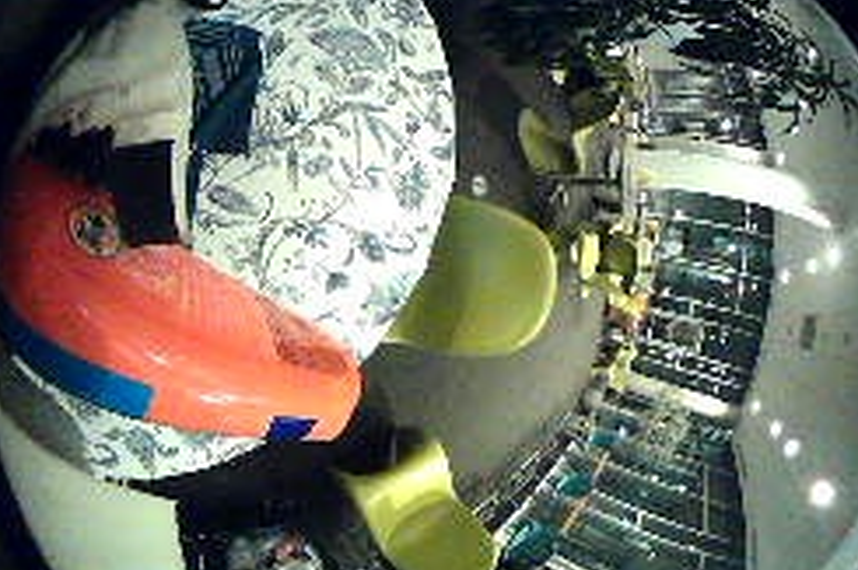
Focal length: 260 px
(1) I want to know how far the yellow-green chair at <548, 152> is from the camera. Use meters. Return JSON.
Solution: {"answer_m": 1.961}
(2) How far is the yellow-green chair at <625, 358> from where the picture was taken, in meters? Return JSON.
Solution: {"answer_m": 5.683}
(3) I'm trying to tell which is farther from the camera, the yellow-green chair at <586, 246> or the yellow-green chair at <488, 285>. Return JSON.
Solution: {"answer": "yellow-green chair at <586, 246>"}
